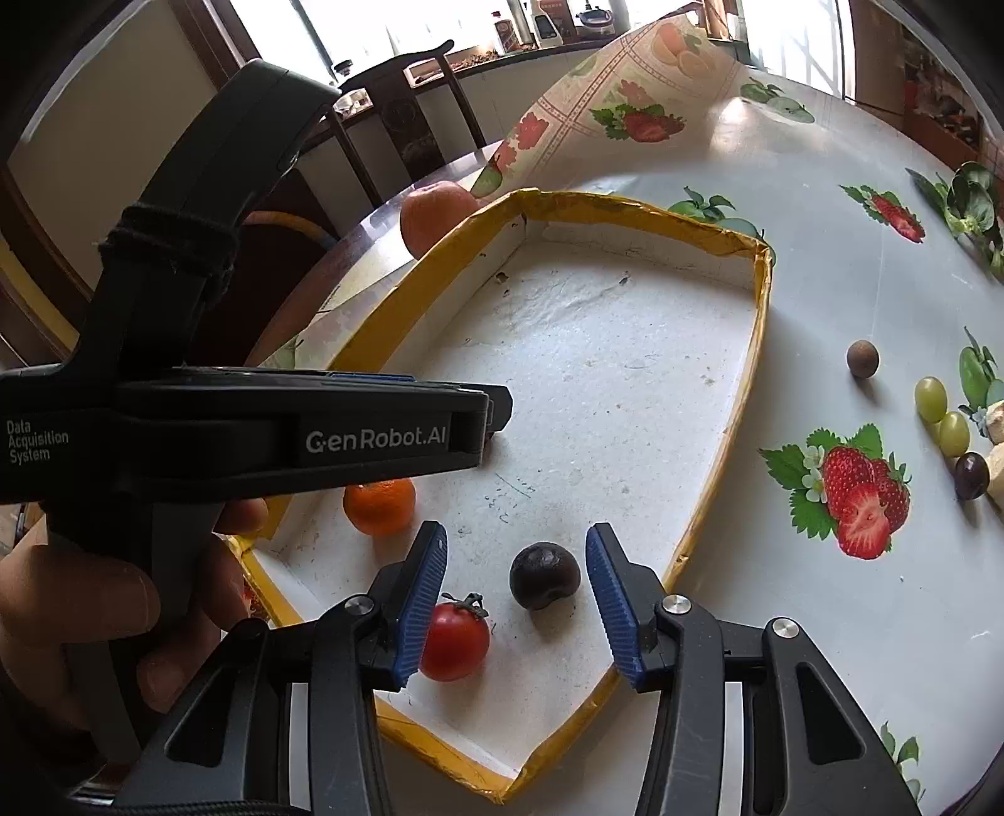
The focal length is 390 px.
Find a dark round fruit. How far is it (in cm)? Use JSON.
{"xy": [543, 576], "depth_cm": 13.5}
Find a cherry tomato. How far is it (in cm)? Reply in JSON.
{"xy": [453, 639], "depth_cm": 12.5}
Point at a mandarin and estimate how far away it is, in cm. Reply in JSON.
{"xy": [380, 506], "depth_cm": 16.3}
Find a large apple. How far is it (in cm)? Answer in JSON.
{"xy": [437, 217], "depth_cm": 26.2}
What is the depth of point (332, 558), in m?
0.184
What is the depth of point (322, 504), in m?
0.203
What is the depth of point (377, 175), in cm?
91.8
